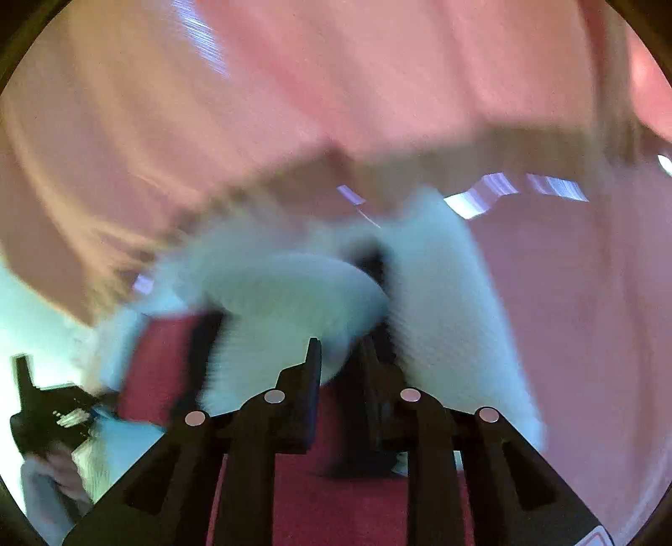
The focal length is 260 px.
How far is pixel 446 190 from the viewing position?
23.1cm

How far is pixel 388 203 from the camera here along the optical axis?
0.813 feet

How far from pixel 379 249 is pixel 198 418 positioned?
0.541 ft

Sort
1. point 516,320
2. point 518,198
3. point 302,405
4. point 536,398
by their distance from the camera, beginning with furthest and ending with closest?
point 518,198 > point 516,320 > point 536,398 > point 302,405

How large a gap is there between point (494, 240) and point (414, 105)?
13.0 centimetres

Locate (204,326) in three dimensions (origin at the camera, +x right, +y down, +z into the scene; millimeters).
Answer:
(-127, 44, 215)

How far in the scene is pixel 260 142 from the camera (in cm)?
25.4

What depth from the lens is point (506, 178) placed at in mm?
219

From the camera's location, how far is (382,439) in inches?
2.57

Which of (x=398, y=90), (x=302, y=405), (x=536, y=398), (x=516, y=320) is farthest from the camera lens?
(x=398, y=90)

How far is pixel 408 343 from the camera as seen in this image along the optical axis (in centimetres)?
13.6

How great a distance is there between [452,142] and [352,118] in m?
0.094

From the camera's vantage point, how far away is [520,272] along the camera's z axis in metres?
0.154

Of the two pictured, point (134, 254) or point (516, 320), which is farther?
point (134, 254)

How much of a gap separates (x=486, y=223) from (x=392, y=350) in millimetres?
144

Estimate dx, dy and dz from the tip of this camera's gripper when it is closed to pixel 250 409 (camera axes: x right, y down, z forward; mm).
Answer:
(-29, 5, -58)

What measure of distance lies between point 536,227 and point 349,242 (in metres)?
0.168

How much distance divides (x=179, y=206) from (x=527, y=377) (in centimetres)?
41.9

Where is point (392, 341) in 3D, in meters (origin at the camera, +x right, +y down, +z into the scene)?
(0.030, 0.035, 0.142)

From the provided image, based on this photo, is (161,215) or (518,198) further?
(161,215)

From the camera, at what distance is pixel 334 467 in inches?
4.32

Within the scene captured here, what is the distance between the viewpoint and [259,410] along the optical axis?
2.78 inches

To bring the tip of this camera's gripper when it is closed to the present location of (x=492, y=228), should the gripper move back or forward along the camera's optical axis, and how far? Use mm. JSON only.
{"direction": "forward", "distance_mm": 59}

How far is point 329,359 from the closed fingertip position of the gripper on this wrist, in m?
0.023

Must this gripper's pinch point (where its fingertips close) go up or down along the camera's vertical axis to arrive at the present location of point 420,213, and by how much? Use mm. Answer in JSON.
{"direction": "up", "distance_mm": 88}

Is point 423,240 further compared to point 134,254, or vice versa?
point 134,254

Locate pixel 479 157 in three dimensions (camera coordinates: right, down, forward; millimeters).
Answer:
(140, -122, 208)
